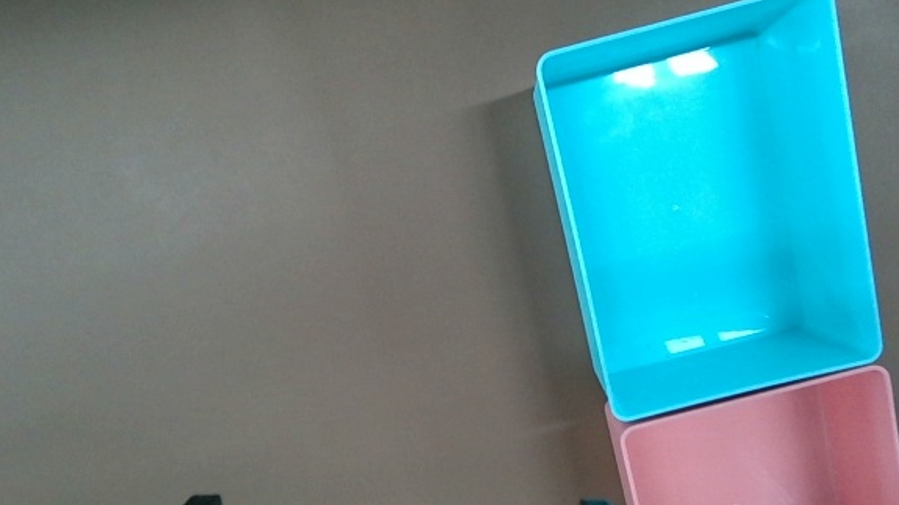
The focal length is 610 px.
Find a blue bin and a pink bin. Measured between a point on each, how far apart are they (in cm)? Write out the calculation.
Blue bin: at (698, 130), depth ≈ 58.6 cm
Pink bin: at (766, 494), depth ≈ 64.5 cm
Difference across the image ≈ 38.8 cm
Depth difference = 64.5 - 58.6 = 5.9 cm
Straight-line distance = √(difference across the image² + depth difference²) = √(38.8² + 5.9²) = 39.2 cm
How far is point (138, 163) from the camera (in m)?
0.595
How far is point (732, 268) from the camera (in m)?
0.607
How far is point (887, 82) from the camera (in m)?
0.579
